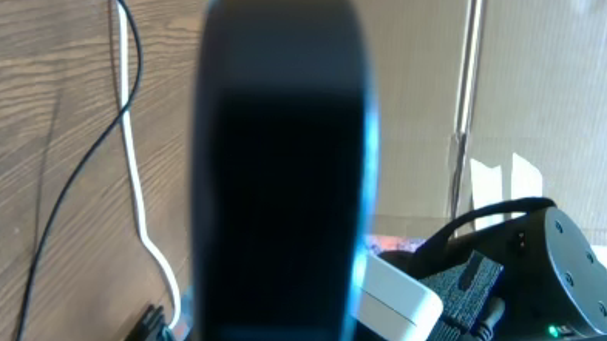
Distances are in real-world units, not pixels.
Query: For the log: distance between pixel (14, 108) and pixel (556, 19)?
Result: Roughly 31.8 inches
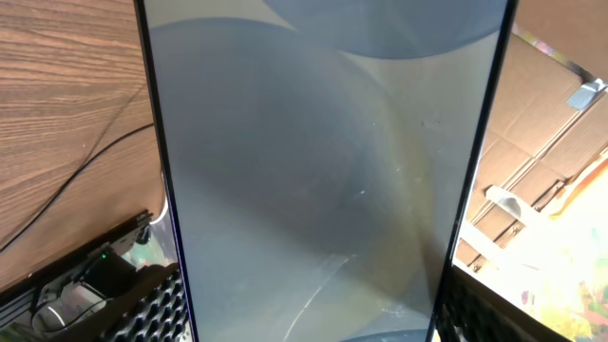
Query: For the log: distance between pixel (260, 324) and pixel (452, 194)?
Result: Roughly 2.5 inches
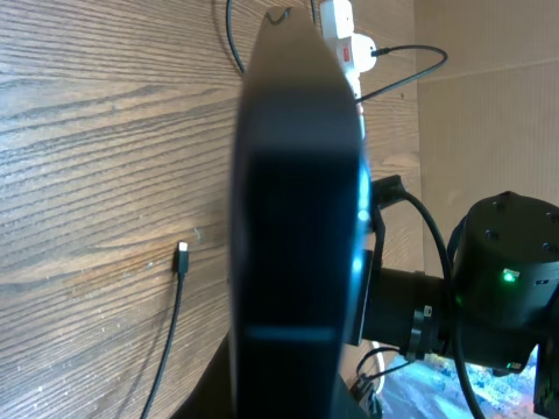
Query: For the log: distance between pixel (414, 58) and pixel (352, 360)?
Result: Roughly 26.5 inches
